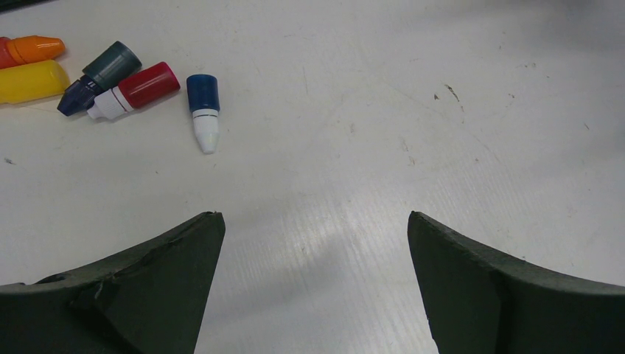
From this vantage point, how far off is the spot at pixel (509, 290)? 70 millimetres.
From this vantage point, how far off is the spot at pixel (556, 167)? 265 millimetres.
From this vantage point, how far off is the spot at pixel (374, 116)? 249 millimetres.
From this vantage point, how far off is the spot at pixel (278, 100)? 239 millimetres.
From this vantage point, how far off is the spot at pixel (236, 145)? 227 millimetres.
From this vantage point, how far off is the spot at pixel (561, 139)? 272 millimetres.
